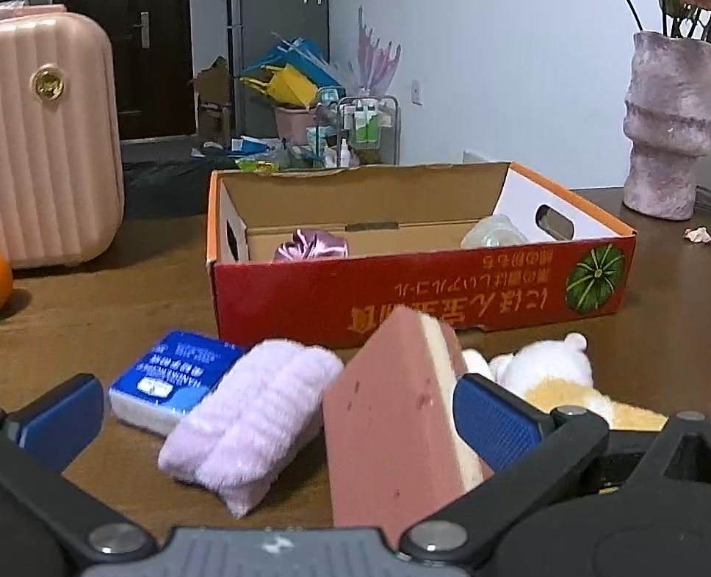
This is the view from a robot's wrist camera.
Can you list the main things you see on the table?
I see a pink suitcase, an open cardboard box, a blue packet, a rolled lilac cloth, a pink and cream wedge, a plush toy and a vase.
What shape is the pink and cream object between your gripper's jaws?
It looks like a wedge with a triangular, pointed top.
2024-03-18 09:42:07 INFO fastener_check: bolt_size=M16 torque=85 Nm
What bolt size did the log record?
M16
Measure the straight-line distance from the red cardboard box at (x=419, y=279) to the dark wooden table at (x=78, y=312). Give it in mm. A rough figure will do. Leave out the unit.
271
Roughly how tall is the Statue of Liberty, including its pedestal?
It is about 93 metres tall from the ground to the tip of the torch.
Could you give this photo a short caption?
Gripper facing a cluttered tabletop
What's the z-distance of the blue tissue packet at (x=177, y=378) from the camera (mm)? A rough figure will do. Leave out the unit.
298
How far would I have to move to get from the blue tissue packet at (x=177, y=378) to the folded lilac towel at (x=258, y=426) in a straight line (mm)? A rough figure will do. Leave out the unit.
73
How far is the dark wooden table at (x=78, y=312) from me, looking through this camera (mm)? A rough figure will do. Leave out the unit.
407
